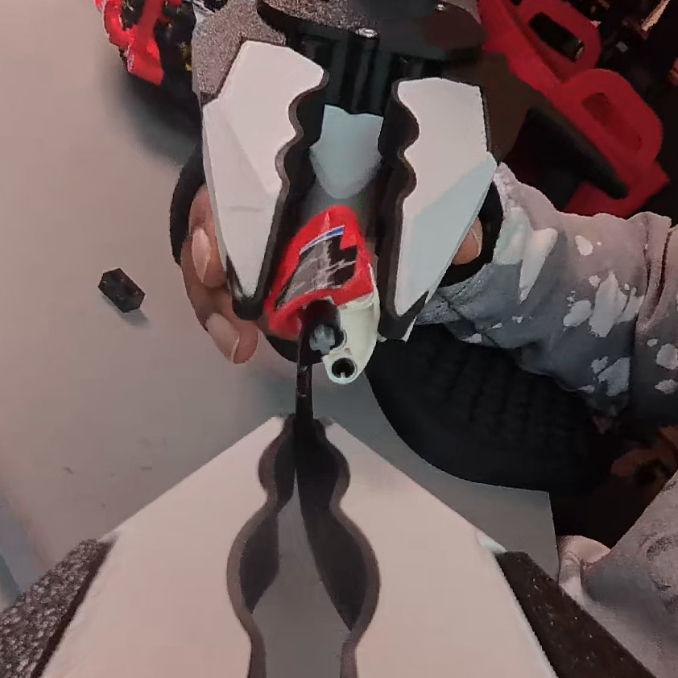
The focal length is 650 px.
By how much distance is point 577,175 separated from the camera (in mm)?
964

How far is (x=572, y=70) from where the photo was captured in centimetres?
130.1

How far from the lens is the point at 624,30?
458.4 centimetres

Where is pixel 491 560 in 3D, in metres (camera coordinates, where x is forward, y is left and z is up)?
(0.090, -0.022, -0.033)

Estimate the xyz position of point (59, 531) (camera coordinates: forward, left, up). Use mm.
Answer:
(188, 87, -62)

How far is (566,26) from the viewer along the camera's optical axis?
1336mm

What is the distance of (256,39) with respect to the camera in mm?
210

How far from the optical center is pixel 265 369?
30.4cm

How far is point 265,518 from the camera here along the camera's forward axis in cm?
9.7

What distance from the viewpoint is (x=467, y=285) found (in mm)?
355

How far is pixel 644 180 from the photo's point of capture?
1.045m
